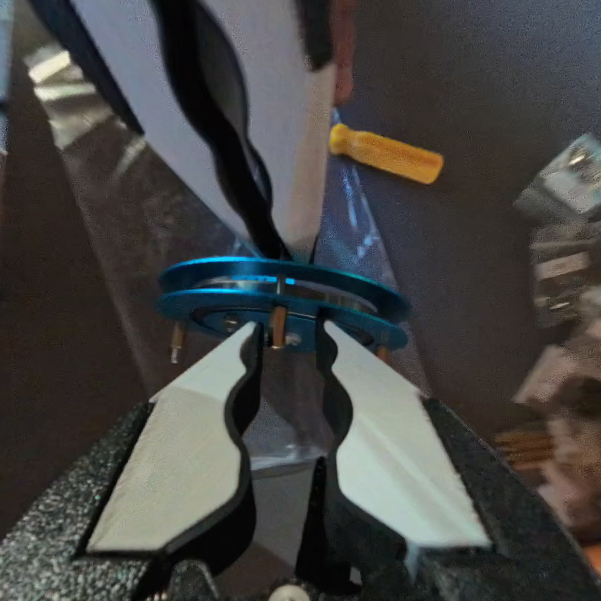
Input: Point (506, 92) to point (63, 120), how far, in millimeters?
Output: Roughly 283 millimetres in a straight line.
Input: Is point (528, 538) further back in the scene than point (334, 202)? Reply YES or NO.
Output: NO.
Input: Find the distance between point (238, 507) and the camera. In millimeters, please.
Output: Looks like 64 millimetres.
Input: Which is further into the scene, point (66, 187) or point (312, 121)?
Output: Point (66, 187), I'd say.
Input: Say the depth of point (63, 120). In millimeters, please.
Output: I'd estimate 271 millimetres.
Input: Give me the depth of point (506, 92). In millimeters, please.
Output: Its depth is about 267 millimetres.
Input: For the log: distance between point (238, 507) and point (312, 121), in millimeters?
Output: Around 99 millimetres.
